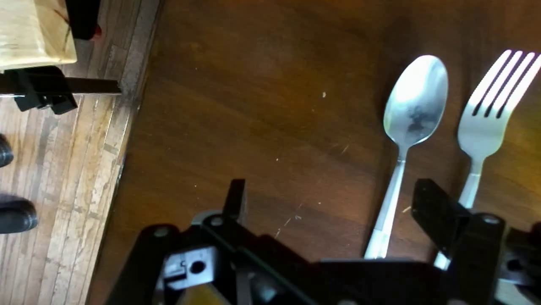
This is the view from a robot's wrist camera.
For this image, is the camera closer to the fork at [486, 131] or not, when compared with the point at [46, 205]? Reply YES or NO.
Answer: YES
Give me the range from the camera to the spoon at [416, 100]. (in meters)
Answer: 0.192 m or so.
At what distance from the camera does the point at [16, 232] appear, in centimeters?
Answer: The camera is 118.6 cm from the point at [16, 232].
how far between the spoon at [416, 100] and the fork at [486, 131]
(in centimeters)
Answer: 4.9 cm or so.
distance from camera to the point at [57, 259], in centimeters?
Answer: 126.4 cm, roughly.
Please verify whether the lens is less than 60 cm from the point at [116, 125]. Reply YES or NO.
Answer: NO
